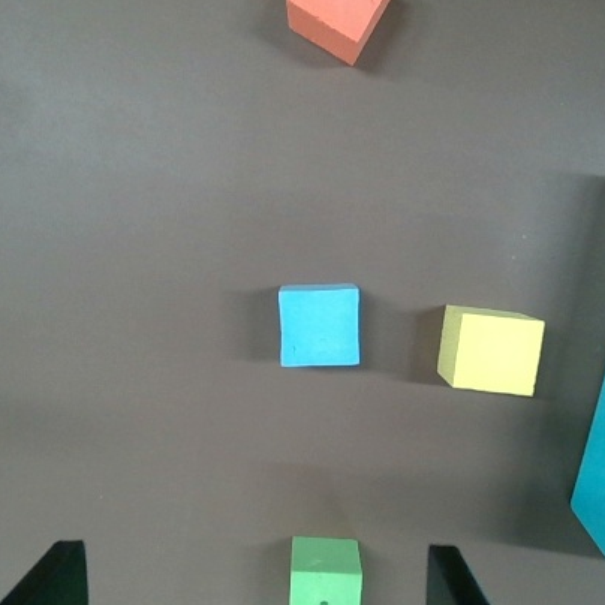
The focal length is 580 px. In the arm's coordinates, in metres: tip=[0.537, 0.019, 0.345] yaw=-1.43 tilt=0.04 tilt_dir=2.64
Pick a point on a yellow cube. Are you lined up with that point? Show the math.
Yellow cube: at (491, 348)
Spot straight below the gripper: (291, 368)
Error right in the picture ≈ 0.154 m
Error up in the picture ≈ 0.015 m
Picture right, in the arm's axes = (cos(yaw), sin(yaw)) = (cos(-1.43), sin(-1.43)) = (0.140, -0.990)
Picture up, in the arm's axes = (-sin(yaw), cos(yaw)) = (0.990, 0.140)
Move = error right · picture right + error up · picture up = 0.154 · (0.140, -0.990) + 0.015 · (0.990, 0.140) = (0.036, -0.150) m
Goal = tip + move = (0.537, 0.019) + (0.036, -0.150) = (0.573, -0.131) m
Length of the move = √(0.036² + (-0.150)²) = 0.154 m
Lined up (within 0.02 m)? 0.154 ≥ 0.02, so no
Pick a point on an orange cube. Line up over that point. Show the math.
Orange cube: at (337, 15)
Spot straight below the gripper: (291, 368)
Error right in the picture ≈ 0.036 m
Error up in the picture ≈ 0.257 m
Picture right, in the arm's axes = (cos(yaw), sin(yaw)) = (cos(-1.43), sin(-1.43)) = (0.140, -0.990)
Picture up, in the arm's axes = (-sin(yaw), cos(yaw)) = (0.990, 0.140)
Move = error right · picture right + error up · picture up = 0.036 · (0.140, -0.990) + 0.257 · (0.990, 0.140) = (0.259, 0.000) m
Goal = tip + move = (0.537, 0.019) + (0.259, 0.000) = (0.796, 0.019) m
Length of the move = √(0.259² + 0.000²) = 0.259 m
Lined up to begin with (within 0.02 m)? 0.259 ≥ 0.02, so no
